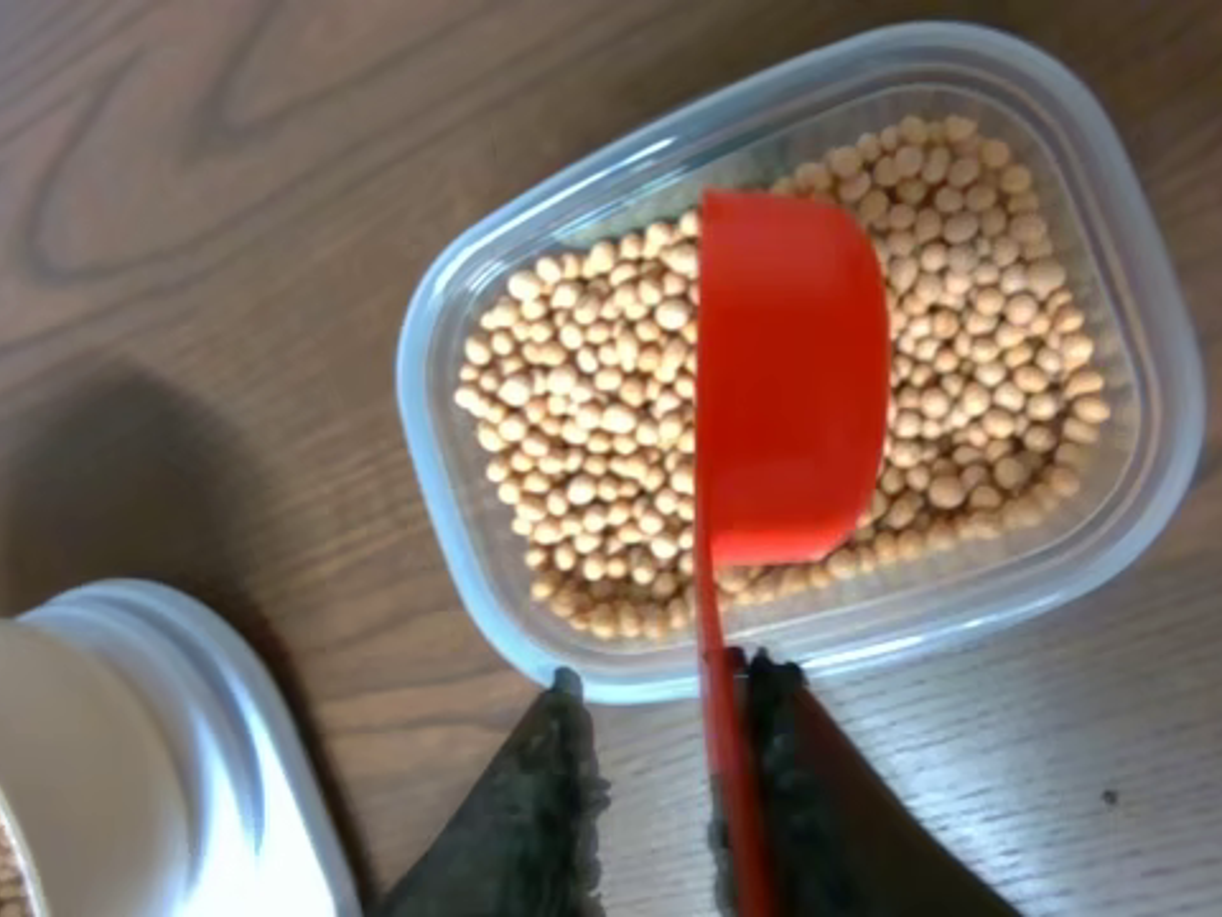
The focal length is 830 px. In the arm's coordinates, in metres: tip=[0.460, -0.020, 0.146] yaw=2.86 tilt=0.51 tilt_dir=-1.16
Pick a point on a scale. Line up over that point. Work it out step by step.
Scale: pixel (271, 862)
Spot straight below the gripper: (792, 590)
Gap right in the image ≈ -0.191 m
Gap up in the image ≈ -0.121 m
Image right, in the arm's axes = (cos(yaw), sin(yaw)) = (cos(2.86), sin(2.86)) = (-0.961, 0.278)
Image up, in the arm's axes = (-sin(yaw), cos(yaw)) = (-0.278, -0.961)
Move = gap right × image right + gap up × image up = -0.191 × (-0.961, 0.278) + (-0.121) × (-0.278, -0.961) = (0.217, 0.063) m
New position = tip + move = (0.460, -0.020) + (0.217, 0.063) = (0.677, 0.043) m
Distance to move = √(0.217² + 0.063²) = 0.226 m
Lined up before moving (within 0.02 m)? 0.226 ≥ 0.02, so no
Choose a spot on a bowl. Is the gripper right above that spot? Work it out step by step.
Bowl: pixel (933, 67)
Spot straight below the gripper: (792, 590)
Gap right in the image ≈ 0.030 m
Gap up in the image ≈ 0.105 m
Image right, in the arm's axes = (cos(yaw), sin(yaw)) = (cos(2.86), sin(2.86)) = (-0.961, 0.278)
Image up, in the arm's axes = (-sin(yaw), cos(yaw)) = (-0.278, -0.961)
Move = gap right × image right + gap up × image up = 0.030 × (-0.961, 0.278) + 0.105 × (-0.278, -0.961) = (-0.058, -0.093) m
New position = tip + move = (0.460, -0.020) + (-0.058, -0.093) = (0.402, -0.113) m
Distance to move = √((-0.058)² + (-0.093)²) = 0.110 m
Lined up (within 0.02 m)? 0.110 ≥ 0.02, so no
